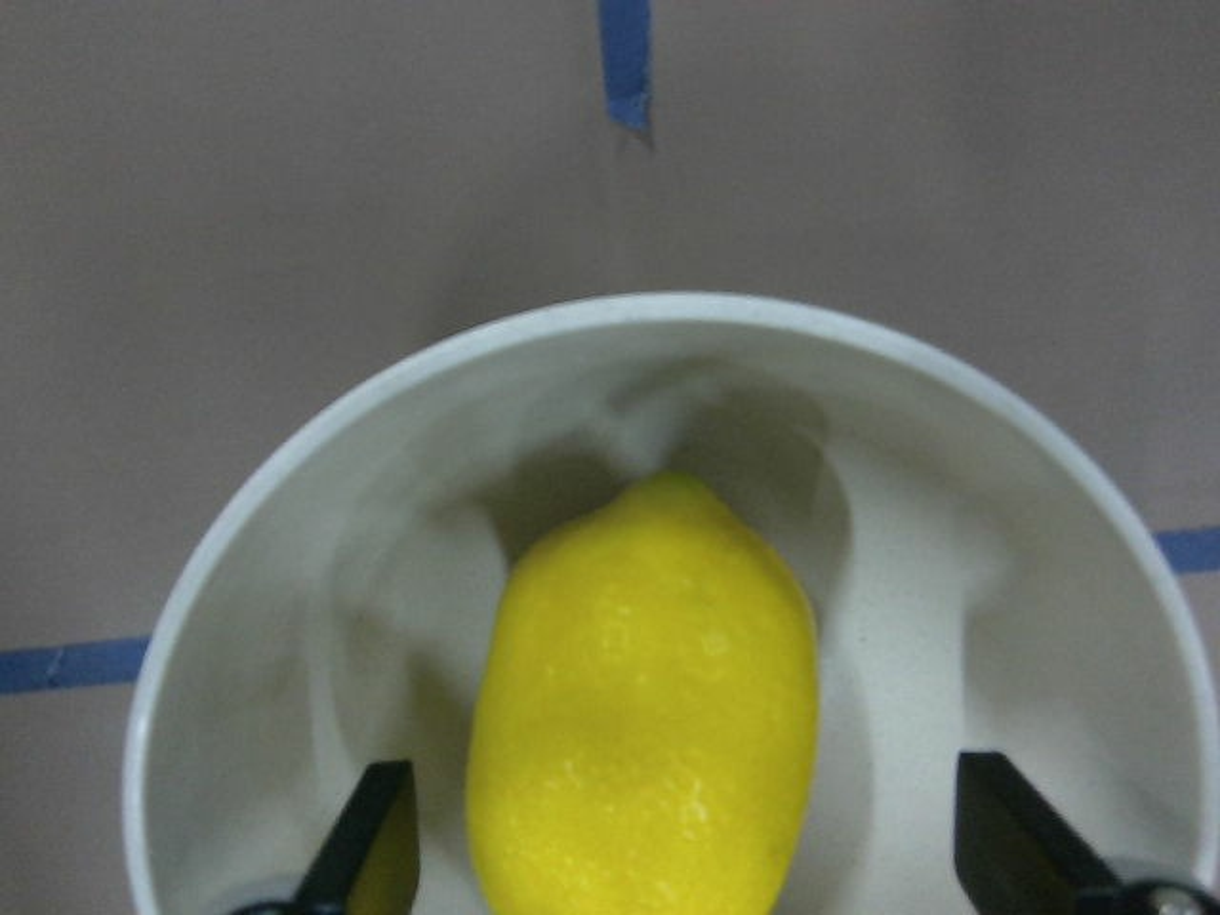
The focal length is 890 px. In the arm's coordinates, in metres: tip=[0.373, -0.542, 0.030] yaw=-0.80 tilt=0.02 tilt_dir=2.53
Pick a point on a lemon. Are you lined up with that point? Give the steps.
Lemon: pixel (649, 715)
Where the gripper would land: (679, 776)
Offset right in the picture ≈ -0.005 m
Offset up in the picture ≈ 0.022 m
Picture right, in the arm's axes = (cos(yaw), sin(yaw)) = (cos(-0.80), sin(-0.80)) = (0.697, -0.717)
Picture up, in the arm's axes = (-sin(yaw), cos(yaw)) = (0.717, 0.697)
Move = offset right * picture right + offset up * picture up = -0.005 * (0.697, -0.717) + 0.022 * (0.717, 0.697) = (0.012, 0.019) m
Target = tip + move = (0.373, -0.542) + (0.012, 0.019) = (0.385, -0.523) m
Length of the move = sqrt(0.012^2 + 0.019^2) = 0.022 m
Lined up (within 0.02 m)? 0.022 >= 0.02, so no
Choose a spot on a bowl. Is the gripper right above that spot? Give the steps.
Bowl: pixel (250, 572)
Where the gripper would land: (679, 776)
Offset right in the picture ≈ -0.061 m
Offset up in the picture ≈ 0.046 m
Picture right, in the arm's axes = (cos(yaw), sin(yaw)) = (cos(-0.80), sin(-0.80)) = (0.697, -0.717)
Picture up, in the arm's axes = (-sin(yaw), cos(yaw)) = (0.717, 0.697)
Move = offset right * picture right + offset up * picture up = -0.061 * (0.697, -0.717) + 0.046 * (0.717, 0.697) = (-0.010, 0.076) m
Target = tip + move = (0.373, -0.542) + (-0.010, 0.076) = (0.363, -0.466) m
Length of the move = sqrt((-0.010)^2 + 0.076^2) = 0.077 m
Lined up (within 0.02 m)? 0.077 >= 0.02, so no
